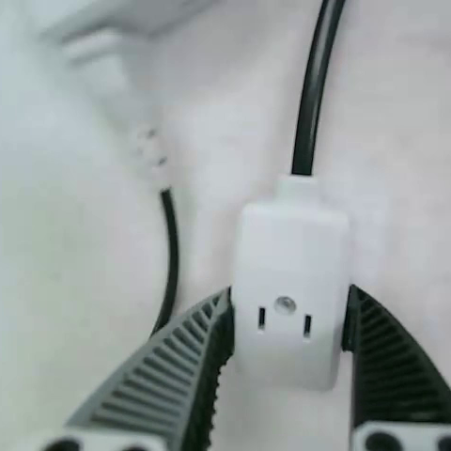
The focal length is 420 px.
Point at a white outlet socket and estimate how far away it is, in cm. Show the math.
Position in the image: (287, 263)
Endpoints: (282, 387), (300, 176)
Apparent span = √((300 - 282)² + (387 - 176)²) = 212 px
Physical span ≈ 5.3 cm
Distance from the camera = focal length · physical span / apparent span = 420 · 5.3 / 212 = 10.5 cm
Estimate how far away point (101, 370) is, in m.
0.145
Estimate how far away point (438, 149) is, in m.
0.109
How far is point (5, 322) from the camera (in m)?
0.147
